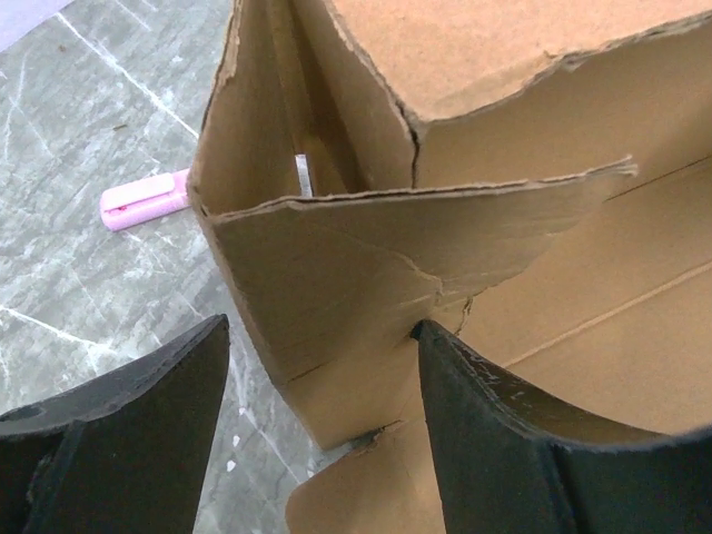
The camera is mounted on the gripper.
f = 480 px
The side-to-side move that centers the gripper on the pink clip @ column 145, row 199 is 4.2 in to the left.
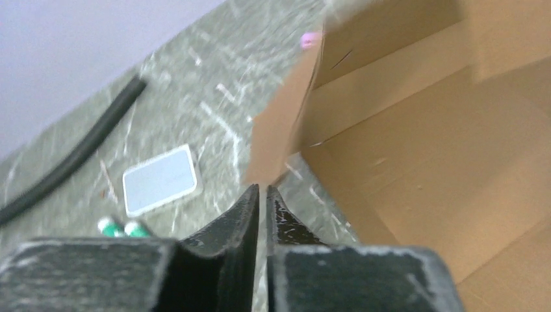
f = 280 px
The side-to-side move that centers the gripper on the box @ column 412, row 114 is 6.5 in to the right.
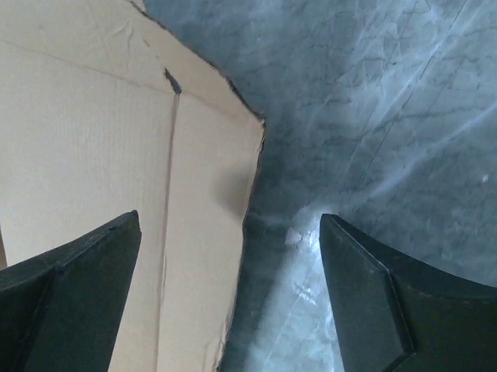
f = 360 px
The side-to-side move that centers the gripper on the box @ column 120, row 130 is 2.3 in to the left.
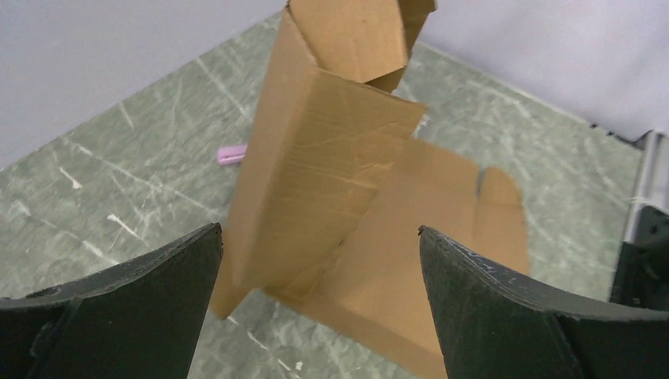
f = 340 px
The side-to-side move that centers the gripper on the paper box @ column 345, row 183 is 0.5 in to the right.
